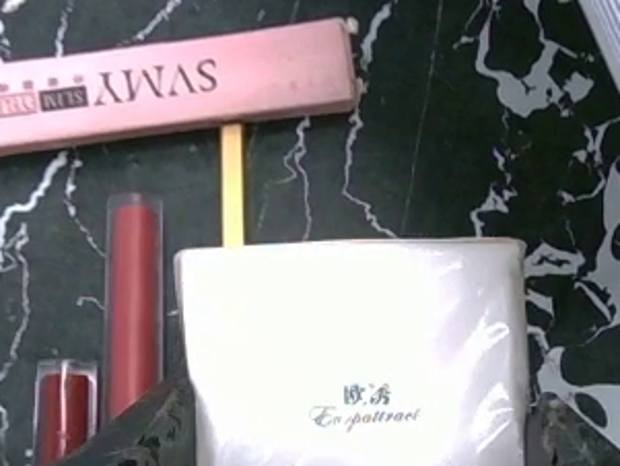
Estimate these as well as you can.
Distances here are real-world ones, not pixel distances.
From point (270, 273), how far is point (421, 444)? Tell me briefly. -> 1.4 inches
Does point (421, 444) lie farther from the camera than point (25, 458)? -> no
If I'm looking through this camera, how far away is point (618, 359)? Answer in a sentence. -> I'd estimate 8.2 inches.
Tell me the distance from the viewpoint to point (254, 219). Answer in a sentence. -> It's about 8.7 inches away.
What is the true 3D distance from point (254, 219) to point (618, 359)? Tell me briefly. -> 3.7 inches or so.
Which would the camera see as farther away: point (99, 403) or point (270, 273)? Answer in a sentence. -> Point (99, 403) is deeper.
